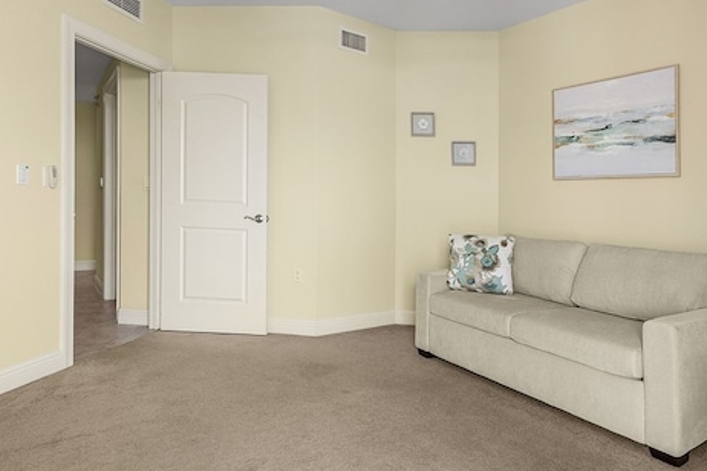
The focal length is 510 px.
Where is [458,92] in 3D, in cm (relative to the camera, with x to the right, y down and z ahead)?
(91, -124, 431)

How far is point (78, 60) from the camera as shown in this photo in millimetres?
5578

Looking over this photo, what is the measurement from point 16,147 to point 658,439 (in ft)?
11.4

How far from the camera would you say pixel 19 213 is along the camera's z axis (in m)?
2.91

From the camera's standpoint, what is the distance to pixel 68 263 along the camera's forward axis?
3.22 meters

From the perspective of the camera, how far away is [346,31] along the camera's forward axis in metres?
4.11

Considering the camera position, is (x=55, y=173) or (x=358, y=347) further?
(x=358, y=347)

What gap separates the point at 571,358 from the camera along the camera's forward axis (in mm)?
2414

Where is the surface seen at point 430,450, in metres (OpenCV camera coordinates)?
(0.33, 0.92, 2.16)

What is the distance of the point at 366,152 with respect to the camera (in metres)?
4.28

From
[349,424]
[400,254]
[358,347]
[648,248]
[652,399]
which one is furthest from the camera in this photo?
[400,254]

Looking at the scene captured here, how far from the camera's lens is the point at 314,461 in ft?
6.82

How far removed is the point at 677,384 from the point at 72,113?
3.58m

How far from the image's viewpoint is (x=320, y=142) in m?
4.08

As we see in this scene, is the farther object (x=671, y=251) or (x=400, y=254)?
(x=400, y=254)

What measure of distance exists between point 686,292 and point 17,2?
3834 millimetres

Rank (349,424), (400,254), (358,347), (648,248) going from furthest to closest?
(400,254) → (358,347) → (648,248) → (349,424)

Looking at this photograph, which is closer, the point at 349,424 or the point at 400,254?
the point at 349,424

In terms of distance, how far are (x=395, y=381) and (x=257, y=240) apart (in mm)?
1635

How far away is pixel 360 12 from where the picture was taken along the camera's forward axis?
158 inches

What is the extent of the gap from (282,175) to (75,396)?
2090 millimetres

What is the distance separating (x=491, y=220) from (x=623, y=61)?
1.58 metres

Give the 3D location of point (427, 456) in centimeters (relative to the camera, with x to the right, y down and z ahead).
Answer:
(31, 92, 210)
